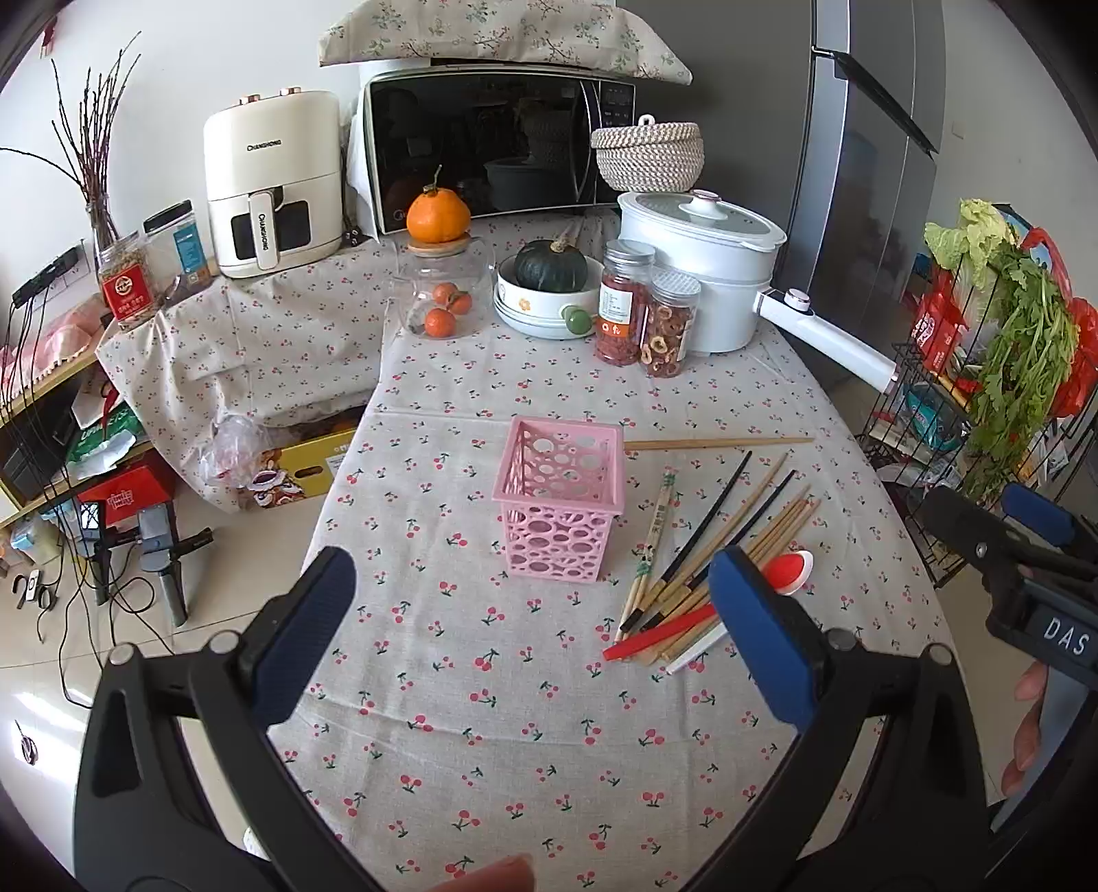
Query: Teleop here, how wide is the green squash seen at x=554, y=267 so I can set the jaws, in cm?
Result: 9.5 cm
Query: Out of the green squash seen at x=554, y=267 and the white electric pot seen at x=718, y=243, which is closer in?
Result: the white electric pot
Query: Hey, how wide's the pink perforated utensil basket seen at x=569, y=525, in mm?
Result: 76 mm
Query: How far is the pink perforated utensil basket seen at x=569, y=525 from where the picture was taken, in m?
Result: 0.255 m
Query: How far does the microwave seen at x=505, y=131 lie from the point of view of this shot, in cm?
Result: 52.4 cm
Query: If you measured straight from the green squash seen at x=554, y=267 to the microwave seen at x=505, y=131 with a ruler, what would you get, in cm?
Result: 25.9 cm
